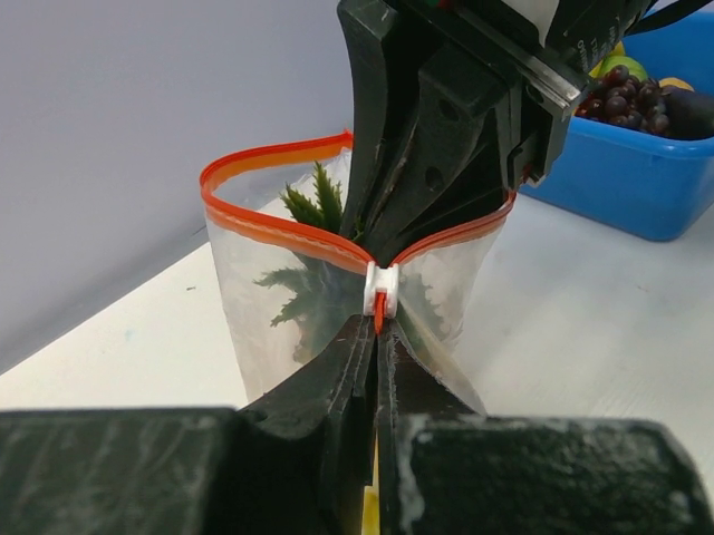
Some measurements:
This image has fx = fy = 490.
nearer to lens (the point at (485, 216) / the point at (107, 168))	The point at (485, 216)
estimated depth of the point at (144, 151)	63cm
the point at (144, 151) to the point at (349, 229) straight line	51cm
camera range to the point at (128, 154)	62cm
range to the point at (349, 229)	21cm
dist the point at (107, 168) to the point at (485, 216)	55cm
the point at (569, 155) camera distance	46cm
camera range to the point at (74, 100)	56cm
